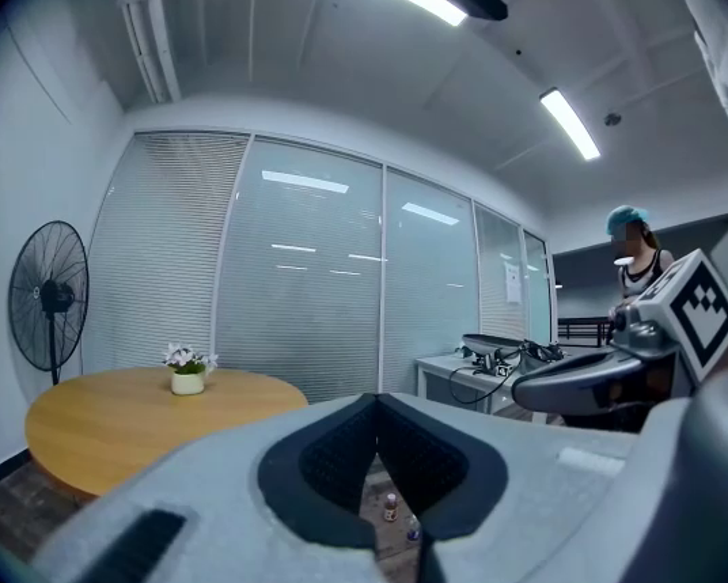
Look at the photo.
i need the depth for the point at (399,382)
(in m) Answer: 1.49 m
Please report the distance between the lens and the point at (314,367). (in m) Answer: 1.29 m
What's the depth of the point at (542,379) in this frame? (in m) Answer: 0.12 m
